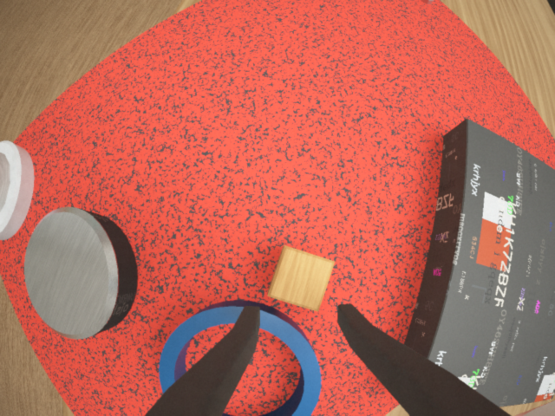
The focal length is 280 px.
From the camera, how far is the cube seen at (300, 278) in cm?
14.6 cm

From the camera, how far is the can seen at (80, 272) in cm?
13.7 cm

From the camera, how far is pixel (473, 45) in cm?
21.5 cm

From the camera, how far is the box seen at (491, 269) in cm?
14.2 cm

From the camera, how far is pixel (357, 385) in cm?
16.2 cm

